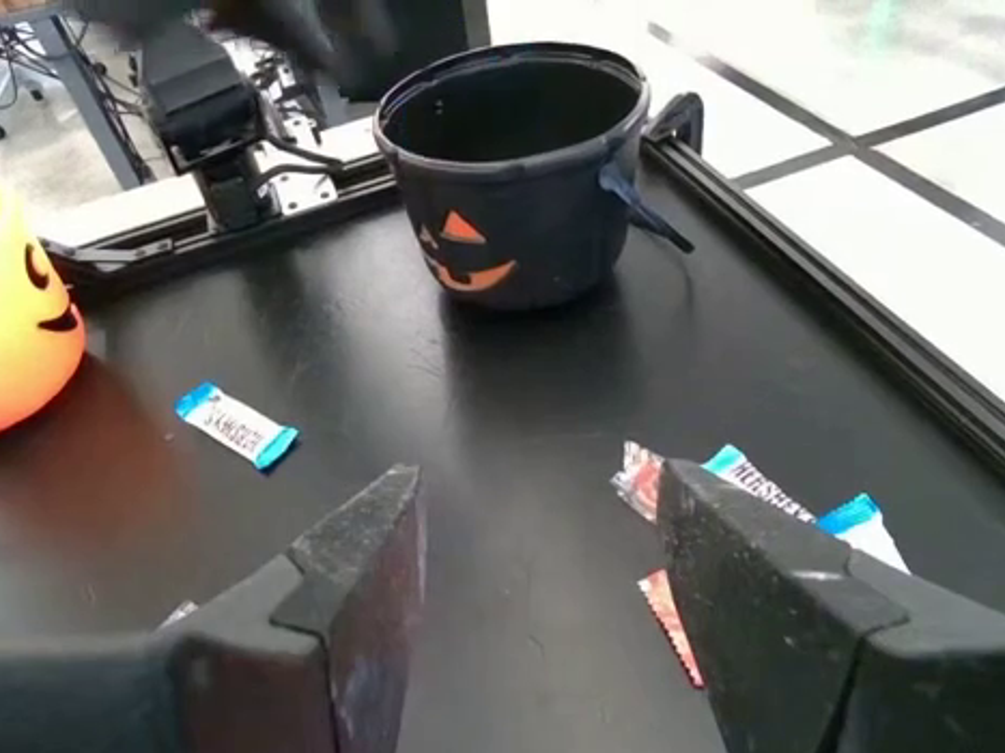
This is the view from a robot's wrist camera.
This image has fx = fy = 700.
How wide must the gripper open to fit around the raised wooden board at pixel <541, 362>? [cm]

not in the image

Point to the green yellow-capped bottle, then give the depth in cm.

not found

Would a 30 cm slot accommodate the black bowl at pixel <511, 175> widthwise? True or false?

true

